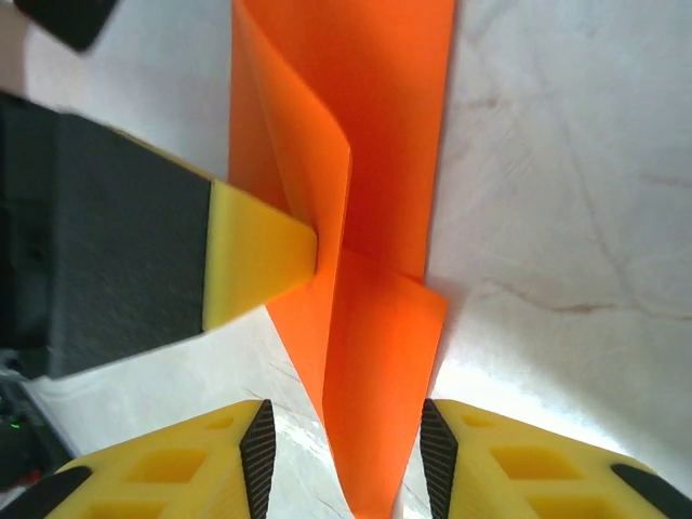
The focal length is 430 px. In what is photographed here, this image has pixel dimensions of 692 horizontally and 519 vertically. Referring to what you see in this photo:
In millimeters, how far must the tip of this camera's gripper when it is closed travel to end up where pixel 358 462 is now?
62

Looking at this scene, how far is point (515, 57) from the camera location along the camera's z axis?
0.329 feet

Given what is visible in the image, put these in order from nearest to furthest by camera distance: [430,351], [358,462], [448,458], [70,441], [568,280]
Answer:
[448,458] < [568,280] < [430,351] < [358,462] < [70,441]

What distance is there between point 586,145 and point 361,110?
0.206 feet

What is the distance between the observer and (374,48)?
0.12 metres

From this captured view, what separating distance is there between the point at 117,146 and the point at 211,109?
96 mm

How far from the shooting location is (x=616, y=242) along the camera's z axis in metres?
0.09

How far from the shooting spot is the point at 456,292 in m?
0.12

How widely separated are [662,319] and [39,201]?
0.444 ft

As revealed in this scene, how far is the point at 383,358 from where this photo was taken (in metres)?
0.13

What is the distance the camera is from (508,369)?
0.362ft

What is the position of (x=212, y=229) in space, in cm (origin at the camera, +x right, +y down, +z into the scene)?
(-2.9, -0.7, 9.5)

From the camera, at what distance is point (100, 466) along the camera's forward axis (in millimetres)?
63

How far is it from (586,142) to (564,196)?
0.041 ft

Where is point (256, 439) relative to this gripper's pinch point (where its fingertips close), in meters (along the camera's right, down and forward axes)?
(-0.017, -0.001, -0.013)

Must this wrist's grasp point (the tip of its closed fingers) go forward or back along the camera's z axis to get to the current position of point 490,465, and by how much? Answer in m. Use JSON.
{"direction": "back", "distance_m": 0.029}

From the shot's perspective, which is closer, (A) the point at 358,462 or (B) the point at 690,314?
(B) the point at 690,314

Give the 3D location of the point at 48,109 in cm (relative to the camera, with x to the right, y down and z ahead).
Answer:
(-6.3, -3.2, 9.0)

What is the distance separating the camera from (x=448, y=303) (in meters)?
0.12

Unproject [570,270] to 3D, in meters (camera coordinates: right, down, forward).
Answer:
(0.053, 0.002, 0.098)

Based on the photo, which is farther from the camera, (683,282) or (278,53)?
(278,53)

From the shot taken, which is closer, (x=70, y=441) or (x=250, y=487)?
(x=250, y=487)

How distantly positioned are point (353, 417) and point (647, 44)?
12.6cm

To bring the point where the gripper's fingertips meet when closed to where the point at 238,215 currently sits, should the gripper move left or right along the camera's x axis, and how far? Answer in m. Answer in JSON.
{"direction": "left", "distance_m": 0.025}

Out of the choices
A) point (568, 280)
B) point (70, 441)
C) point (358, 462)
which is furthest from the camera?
point (70, 441)

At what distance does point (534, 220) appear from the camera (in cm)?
10.2

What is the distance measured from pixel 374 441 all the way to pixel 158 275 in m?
0.09
